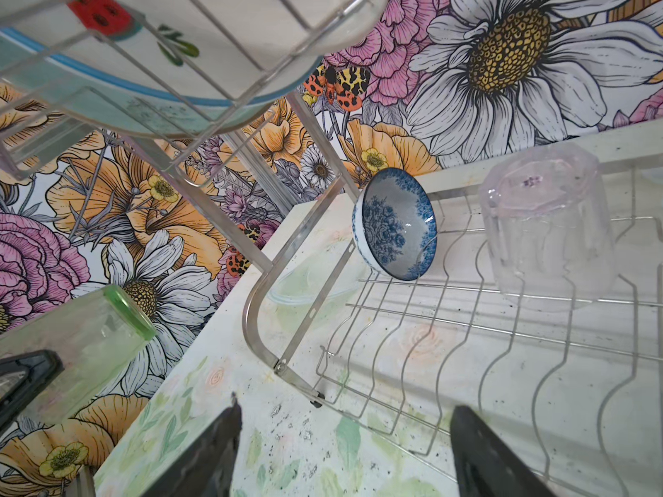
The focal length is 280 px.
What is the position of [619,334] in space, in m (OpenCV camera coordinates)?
(0.233, 0.065, 0.209)

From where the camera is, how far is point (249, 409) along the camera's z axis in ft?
1.305

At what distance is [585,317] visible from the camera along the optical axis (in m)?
0.231

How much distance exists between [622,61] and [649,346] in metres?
0.328

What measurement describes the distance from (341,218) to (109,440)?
656mm

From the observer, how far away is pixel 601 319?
223mm

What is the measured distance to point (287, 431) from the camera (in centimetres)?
33.5

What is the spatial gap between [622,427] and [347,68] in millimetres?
561

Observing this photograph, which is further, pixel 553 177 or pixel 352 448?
pixel 352 448

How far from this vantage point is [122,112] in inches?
5.84

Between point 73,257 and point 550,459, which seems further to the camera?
point 73,257

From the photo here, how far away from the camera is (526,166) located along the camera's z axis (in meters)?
0.191

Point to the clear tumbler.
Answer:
(545, 232)

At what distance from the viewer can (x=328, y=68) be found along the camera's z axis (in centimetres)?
53.4

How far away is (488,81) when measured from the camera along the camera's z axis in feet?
1.353

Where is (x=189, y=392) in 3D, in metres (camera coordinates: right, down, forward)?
(-0.260, 0.250, 0.515)

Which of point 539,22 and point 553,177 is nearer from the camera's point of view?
point 553,177

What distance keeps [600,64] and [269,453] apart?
603 mm
